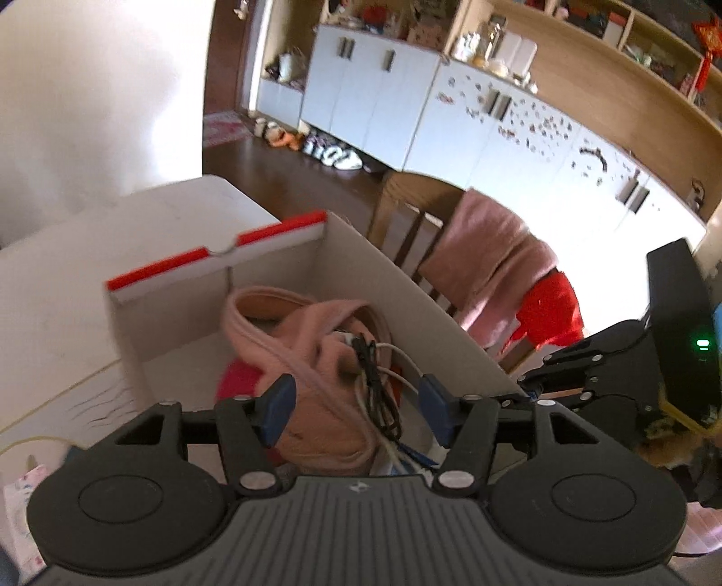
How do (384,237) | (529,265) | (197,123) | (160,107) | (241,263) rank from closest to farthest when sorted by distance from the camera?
(241,263) < (529,265) < (384,237) < (160,107) < (197,123)

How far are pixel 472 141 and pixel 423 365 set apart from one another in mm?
1676

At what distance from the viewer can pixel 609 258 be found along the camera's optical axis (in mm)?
1341

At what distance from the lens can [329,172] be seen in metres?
2.186

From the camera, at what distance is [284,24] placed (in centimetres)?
208.2

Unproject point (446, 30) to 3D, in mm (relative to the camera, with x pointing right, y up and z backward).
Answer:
(517, 1572, -1455)

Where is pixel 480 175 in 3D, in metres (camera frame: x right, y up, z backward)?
(0.659, 0.670, -1.642)

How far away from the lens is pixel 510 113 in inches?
53.91

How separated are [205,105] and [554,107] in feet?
8.748

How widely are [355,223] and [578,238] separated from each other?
1.200 meters

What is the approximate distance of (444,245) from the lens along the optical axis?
63.6cm

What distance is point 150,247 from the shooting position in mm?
365

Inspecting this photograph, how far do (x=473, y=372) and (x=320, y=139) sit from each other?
7.905 ft

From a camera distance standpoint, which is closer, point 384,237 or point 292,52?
point 384,237

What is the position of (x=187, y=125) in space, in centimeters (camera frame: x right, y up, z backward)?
(-62.3, 63.9, -100.6)

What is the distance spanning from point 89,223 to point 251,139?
7.629 feet

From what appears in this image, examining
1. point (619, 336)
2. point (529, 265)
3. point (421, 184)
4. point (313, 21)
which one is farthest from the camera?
point (313, 21)

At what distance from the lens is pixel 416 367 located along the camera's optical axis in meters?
0.279

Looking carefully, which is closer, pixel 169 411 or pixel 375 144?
pixel 169 411

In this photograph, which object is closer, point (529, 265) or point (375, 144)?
point (529, 265)

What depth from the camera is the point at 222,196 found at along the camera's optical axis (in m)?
0.465

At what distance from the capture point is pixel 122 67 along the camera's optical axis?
66.2 centimetres

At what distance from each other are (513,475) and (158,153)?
132.7 centimetres
